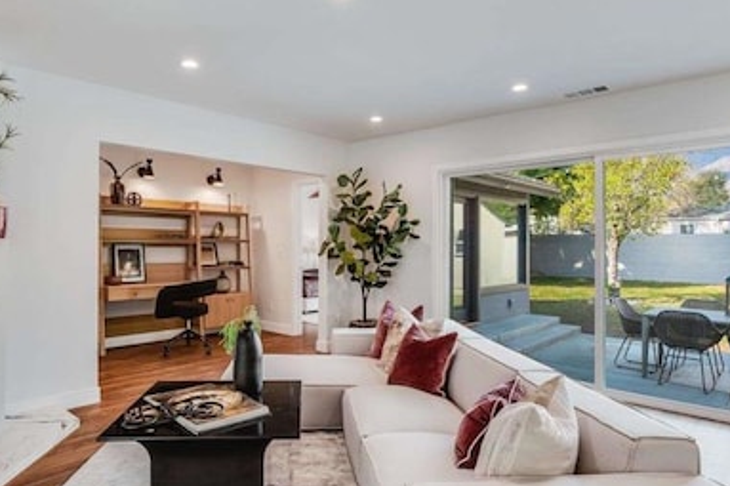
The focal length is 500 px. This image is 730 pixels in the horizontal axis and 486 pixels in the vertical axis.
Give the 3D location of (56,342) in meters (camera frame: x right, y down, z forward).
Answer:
(-2.39, 0.76, 3.63)

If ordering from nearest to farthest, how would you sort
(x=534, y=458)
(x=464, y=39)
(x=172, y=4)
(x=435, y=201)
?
(x=534, y=458), (x=172, y=4), (x=464, y=39), (x=435, y=201)

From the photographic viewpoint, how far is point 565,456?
164 centimetres

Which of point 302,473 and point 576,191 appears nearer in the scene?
point 302,473

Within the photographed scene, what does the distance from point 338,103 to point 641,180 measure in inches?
106

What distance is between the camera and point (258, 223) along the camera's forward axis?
7499mm

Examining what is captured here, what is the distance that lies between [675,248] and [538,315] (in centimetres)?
132

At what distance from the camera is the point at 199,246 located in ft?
21.8

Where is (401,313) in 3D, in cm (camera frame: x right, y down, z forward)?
(24, 51, 364)

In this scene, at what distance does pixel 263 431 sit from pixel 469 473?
0.87 meters

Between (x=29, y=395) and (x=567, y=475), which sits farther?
(x=29, y=395)

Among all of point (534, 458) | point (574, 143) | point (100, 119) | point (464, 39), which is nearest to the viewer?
point (534, 458)

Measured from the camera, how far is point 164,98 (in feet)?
14.1

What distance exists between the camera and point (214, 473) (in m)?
2.13

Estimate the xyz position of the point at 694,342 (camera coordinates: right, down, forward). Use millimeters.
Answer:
(2608, 797, 4243)

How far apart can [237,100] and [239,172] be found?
319 centimetres

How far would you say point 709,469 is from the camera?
3127 millimetres

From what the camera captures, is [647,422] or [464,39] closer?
[647,422]

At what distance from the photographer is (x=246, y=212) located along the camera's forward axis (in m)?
7.46

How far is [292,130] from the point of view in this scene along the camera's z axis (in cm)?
560

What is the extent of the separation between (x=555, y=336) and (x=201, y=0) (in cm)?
422

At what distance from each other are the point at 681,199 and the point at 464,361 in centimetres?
265

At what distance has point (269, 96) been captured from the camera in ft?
14.2
